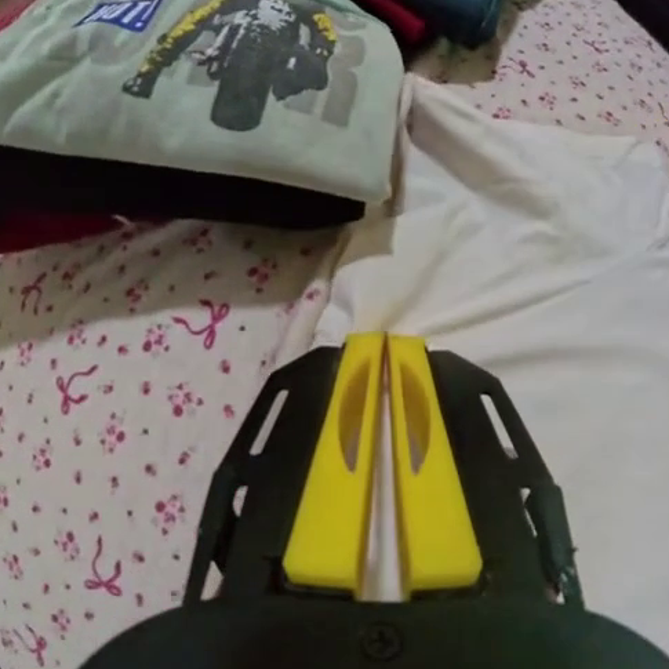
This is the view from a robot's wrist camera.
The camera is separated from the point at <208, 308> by 18 cm.
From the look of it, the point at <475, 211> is 18 cm from the camera.
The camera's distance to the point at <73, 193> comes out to 14 cm.
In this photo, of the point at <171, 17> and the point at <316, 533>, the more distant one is the point at <171, 17>.
